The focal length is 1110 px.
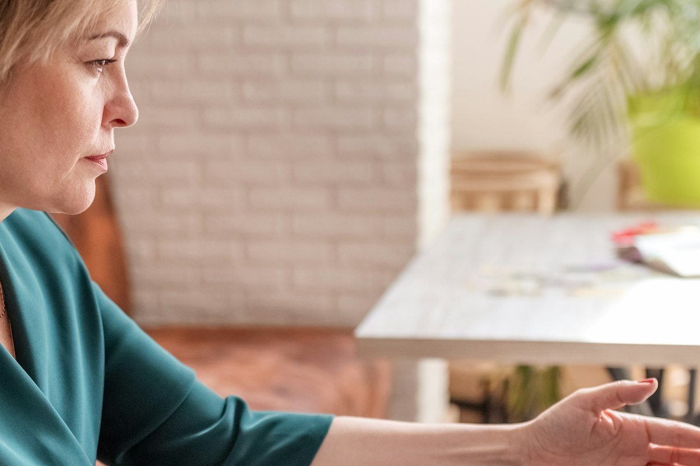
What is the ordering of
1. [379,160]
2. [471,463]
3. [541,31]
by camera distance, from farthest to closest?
[541,31] → [379,160] → [471,463]

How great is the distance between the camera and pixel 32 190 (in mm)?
1030

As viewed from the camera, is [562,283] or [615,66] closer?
[562,283]

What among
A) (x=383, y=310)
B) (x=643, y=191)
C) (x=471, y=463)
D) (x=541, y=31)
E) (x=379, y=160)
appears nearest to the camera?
(x=471, y=463)

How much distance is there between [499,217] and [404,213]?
0.92 ft

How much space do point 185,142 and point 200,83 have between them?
172 mm

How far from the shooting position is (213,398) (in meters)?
1.21

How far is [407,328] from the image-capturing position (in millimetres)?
1766

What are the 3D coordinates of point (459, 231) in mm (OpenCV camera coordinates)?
(263, -2, 2687)

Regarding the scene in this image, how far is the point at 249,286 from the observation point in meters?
3.15

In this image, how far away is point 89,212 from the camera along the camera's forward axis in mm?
3048

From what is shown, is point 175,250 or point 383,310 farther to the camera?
point 175,250

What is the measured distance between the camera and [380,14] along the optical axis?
297cm

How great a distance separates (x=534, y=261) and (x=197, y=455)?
1248mm

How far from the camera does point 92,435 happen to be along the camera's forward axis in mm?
1128

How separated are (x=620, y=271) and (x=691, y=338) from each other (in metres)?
0.52

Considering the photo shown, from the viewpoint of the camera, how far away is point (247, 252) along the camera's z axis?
3135mm

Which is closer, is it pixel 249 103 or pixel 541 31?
pixel 249 103

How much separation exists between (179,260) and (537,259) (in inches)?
48.5

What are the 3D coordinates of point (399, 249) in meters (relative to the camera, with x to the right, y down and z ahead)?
(0.14, 0.05, 3.07)

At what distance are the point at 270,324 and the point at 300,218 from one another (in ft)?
1.06

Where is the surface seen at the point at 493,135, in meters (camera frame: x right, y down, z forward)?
(0.62, -0.42, 4.85)

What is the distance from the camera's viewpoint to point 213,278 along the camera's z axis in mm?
3161
